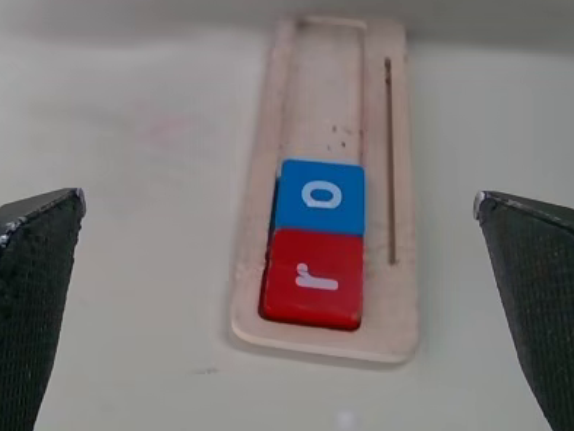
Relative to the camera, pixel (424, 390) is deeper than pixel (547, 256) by 9.1 cm.
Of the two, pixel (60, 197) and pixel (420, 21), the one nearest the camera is pixel (60, 197).
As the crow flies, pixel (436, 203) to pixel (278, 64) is 9.0 cm.
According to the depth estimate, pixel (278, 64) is 25.0 cm from the camera.
